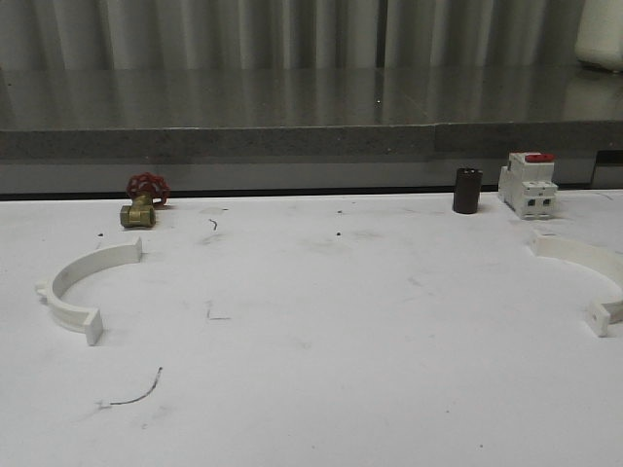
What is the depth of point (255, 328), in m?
0.390
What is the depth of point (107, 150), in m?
0.627
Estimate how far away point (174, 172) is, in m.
0.652
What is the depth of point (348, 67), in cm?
125.9
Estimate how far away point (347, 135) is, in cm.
62.0
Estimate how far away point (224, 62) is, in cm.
129.0
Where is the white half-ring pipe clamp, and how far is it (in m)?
(68, 313), 0.387 m
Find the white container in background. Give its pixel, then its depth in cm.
(599, 43), 101.7 cm
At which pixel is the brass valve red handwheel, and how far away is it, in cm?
(147, 190), 60.0 cm
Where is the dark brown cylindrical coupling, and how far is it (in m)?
(466, 181), 0.576 m
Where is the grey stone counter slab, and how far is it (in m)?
(47, 114), 1.284 m
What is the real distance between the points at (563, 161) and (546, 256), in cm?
23.4
